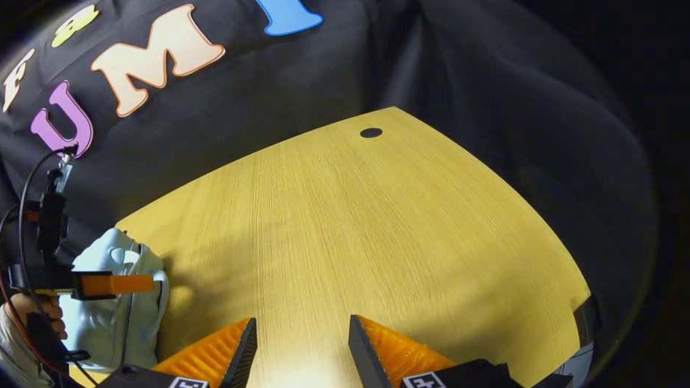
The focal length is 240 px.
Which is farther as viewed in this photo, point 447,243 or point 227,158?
point 227,158

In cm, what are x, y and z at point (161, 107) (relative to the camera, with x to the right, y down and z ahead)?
(-51.2, -32.1, 50.4)

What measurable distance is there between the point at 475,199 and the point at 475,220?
50 mm

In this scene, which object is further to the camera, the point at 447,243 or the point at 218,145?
the point at 218,145

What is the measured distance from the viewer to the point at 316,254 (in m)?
0.343

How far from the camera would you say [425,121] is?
2.650 feet

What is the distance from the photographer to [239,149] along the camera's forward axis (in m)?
0.688

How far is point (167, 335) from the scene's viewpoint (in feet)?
0.821

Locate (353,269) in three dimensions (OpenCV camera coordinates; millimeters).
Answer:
(14, 116, 310)

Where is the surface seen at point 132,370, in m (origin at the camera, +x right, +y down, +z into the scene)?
(-0.080, 0.077, 0.037)

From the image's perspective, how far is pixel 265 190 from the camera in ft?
1.679

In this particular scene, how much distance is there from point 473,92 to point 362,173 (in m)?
0.670

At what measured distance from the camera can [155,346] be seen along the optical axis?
221mm

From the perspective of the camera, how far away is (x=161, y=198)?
65.6cm

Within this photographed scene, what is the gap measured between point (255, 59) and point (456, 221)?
662mm

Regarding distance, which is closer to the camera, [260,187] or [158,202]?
[260,187]

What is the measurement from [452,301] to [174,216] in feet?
2.225

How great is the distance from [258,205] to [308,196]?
115 mm

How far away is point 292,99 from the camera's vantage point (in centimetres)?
65.0

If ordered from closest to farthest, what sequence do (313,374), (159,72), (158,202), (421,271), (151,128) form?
1. (313,374)
2. (421,271)
3. (159,72)
4. (151,128)
5. (158,202)

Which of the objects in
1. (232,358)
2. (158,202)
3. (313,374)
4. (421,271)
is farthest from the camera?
(158,202)

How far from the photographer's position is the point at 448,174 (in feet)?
1.377

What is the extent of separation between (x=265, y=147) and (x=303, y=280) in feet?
1.798
